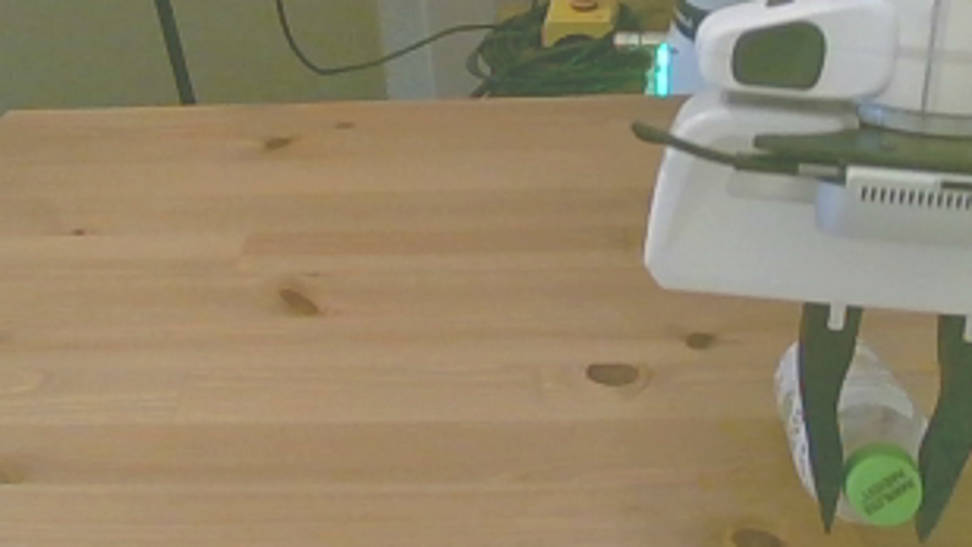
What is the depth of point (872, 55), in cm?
41.3
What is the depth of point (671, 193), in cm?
45.2
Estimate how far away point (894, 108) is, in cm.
41.6
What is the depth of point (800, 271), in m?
0.457
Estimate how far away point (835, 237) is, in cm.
45.2
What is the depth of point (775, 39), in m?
0.423
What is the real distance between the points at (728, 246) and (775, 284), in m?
0.023
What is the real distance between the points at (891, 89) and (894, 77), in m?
0.004
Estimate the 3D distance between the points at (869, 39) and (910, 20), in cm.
1.4
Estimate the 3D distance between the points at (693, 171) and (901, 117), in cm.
7.5
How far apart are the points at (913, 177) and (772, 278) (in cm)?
6.3
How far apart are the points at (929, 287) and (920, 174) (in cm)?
4.2
